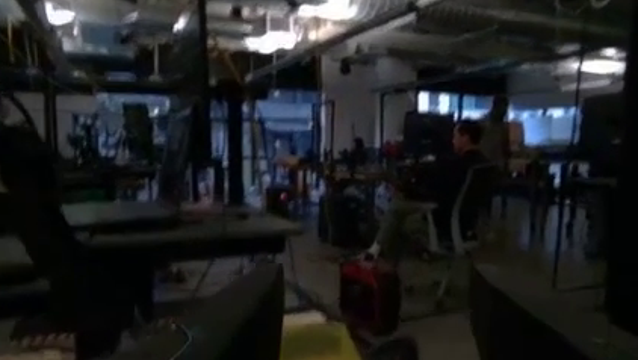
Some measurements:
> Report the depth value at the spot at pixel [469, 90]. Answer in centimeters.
547 cm.
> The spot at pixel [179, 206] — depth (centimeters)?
113 cm.
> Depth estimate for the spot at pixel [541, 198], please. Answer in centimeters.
472 cm.
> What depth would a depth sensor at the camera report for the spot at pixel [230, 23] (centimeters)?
538 cm.
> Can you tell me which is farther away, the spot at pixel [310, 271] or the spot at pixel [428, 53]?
The spot at pixel [428, 53].
